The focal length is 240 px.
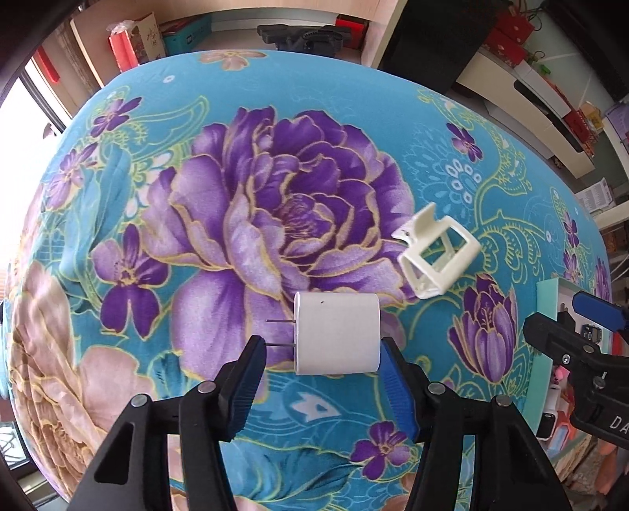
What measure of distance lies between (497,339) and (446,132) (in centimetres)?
19.7

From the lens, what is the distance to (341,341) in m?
0.11

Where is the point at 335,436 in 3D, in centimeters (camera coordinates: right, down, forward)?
(1.0, 9.9, 12.7)

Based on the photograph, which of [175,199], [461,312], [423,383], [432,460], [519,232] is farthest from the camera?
[519,232]

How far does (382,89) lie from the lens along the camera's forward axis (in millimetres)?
181

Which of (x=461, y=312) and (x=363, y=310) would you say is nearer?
(x=363, y=310)

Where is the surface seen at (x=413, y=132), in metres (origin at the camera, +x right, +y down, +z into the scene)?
(0.083, -0.128, 0.174)

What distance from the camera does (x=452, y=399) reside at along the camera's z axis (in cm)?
6.7

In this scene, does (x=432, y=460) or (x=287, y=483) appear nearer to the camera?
(x=432, y=460)

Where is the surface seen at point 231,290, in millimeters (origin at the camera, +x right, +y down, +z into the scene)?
(-51, 8, 134)

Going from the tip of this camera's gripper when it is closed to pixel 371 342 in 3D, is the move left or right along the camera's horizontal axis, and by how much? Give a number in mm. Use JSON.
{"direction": "right", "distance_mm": 25}

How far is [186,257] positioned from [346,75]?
8.88 inches

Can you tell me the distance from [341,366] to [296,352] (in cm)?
2.2

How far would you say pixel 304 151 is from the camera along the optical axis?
157mm

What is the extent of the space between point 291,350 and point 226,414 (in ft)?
0.24

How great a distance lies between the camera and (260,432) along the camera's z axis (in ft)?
0.40

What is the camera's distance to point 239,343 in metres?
0.13

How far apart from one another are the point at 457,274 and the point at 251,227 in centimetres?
12.8

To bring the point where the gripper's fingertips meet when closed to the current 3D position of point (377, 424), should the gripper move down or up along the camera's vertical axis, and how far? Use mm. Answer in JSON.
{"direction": "down", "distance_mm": 60}

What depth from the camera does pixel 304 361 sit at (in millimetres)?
104

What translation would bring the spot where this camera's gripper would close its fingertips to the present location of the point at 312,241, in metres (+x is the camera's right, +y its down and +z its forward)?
(-0.004, -0.056, 0.018)

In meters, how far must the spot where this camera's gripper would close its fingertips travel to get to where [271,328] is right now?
0.03

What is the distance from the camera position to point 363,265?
15.1 cm

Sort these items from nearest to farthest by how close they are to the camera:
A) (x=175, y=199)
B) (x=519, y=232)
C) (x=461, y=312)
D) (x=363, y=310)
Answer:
(x=363, y=310), (x=175, y=199), (x=461, y=312), (x=519, y=232)

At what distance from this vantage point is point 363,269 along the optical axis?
151mm

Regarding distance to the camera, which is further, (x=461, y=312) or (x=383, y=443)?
(x=461, y=312)

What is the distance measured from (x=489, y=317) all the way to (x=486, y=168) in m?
0.15
